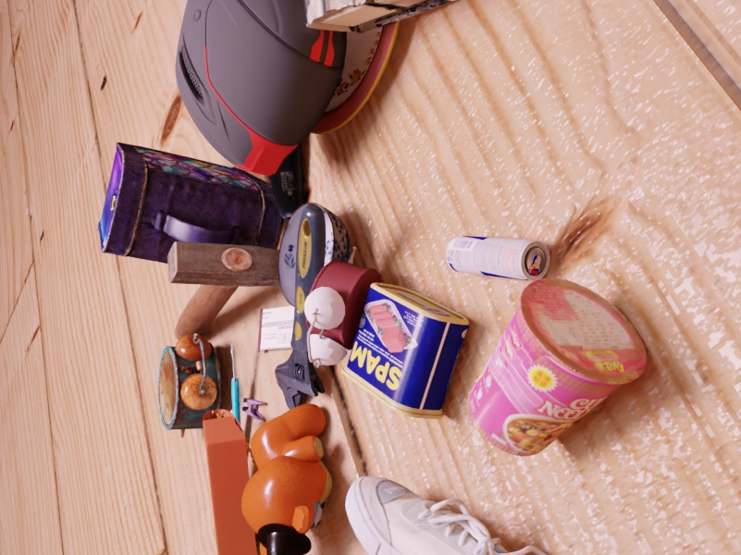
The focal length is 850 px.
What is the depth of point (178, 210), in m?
1.011
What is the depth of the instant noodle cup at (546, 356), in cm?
61.9
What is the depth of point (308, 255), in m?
0.905
